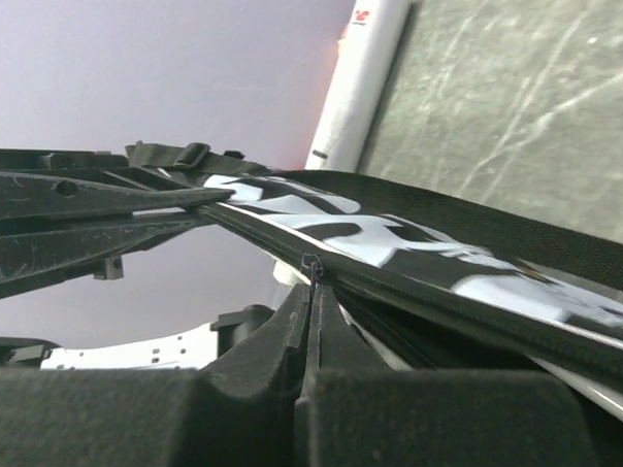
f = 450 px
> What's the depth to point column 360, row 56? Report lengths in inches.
Roughly 21.1 inches.
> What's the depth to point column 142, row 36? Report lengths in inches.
Roughly 24.3 inches.
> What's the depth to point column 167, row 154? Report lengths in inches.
Roughly 12.8 inches.
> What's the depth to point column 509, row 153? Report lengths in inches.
Roughly 13.8 inches.
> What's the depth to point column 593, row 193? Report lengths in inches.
Roughly 10.8 inches.
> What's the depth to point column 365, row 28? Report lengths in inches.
Roughly 20.8 inches.
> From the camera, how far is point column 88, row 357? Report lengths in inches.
Maybe 19.0 inches.
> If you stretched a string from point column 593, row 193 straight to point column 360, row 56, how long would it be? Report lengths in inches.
13.5 inches
